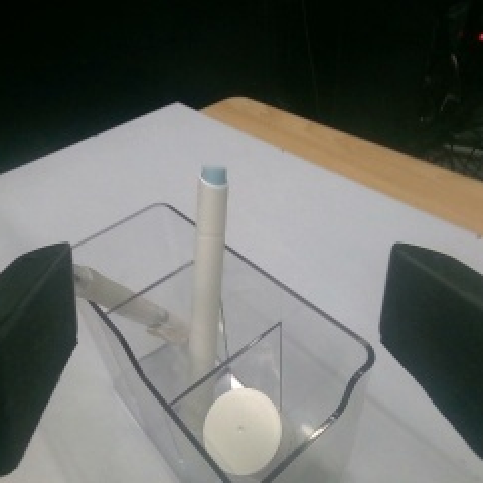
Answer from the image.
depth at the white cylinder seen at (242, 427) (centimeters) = 14
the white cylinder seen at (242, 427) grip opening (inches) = 1
